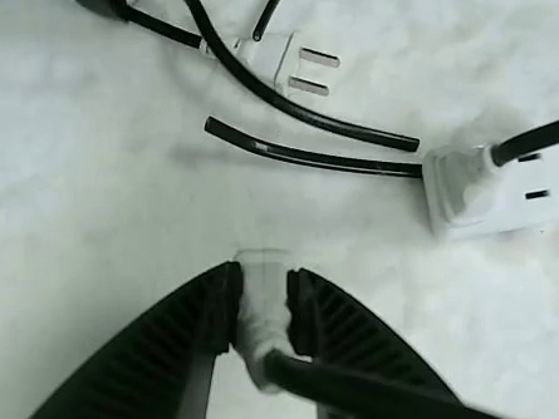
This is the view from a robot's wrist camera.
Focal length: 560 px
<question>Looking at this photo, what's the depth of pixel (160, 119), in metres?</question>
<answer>0.217</answer>
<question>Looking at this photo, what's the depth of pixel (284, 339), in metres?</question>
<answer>0.116</answer>
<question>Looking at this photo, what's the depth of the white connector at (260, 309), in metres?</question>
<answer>0.122</answer>
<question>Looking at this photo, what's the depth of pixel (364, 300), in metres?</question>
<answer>0.190</answer>
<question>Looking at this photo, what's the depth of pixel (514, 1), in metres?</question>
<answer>0.233</answer>
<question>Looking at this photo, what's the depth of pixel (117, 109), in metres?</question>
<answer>0.219</answer>
